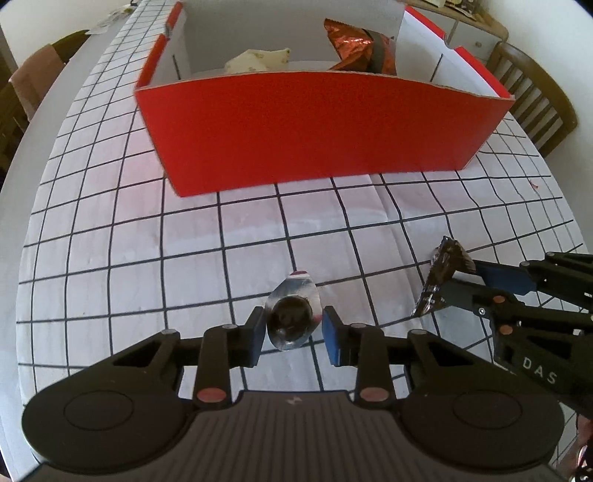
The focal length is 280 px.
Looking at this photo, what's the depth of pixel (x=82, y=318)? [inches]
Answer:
6.3 in, roughly.
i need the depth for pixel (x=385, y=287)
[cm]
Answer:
Around 18.8 cm.
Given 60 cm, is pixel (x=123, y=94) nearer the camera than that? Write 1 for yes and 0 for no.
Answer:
1
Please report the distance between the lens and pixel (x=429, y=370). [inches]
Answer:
Maybe 2.6 in.
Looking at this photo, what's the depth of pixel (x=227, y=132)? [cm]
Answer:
15.1 cm or so.
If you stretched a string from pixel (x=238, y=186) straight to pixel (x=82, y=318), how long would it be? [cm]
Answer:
My estimate is 16.1 cm.
